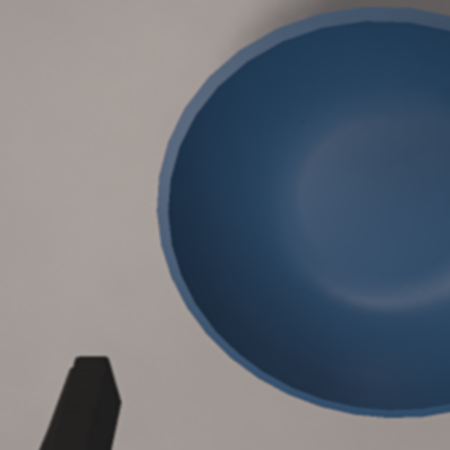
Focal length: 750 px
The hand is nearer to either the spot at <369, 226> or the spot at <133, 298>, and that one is the spot at <369, 226>.
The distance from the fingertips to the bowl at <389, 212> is 8cm.
